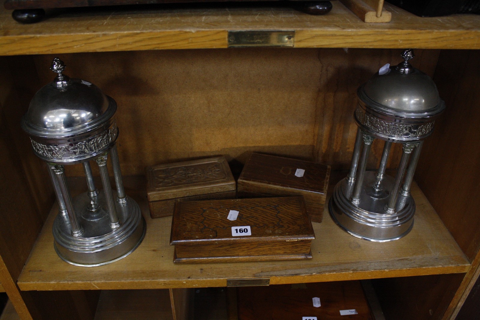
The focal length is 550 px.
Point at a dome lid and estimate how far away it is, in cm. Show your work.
Position in the image: (67, 107)
Edge pixels: (24, 116), (111, 98)
Size in pixels = √((111 - 24)² + (116 - 98)²) = 89 px
True size ≈ 14.4 cm
Distance from the camera = focal length × true size / size in pixels = 550 × 14.4 / 89 = 89.0 cm
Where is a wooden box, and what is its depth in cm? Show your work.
Position in the image: (242, 229)
Edge pixels: (171, 232), (312, 229)
Size in pixels = √((312 - 171)² + (232 - 229)²) = 141 px
True size ≈ 26.6 cm
Distance from the camera = focal length × true size / size in pixels = 550 × 26.6 / 141 = 103.8 cm
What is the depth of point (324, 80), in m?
1.144
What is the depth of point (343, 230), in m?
1.127
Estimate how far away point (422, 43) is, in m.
0.853
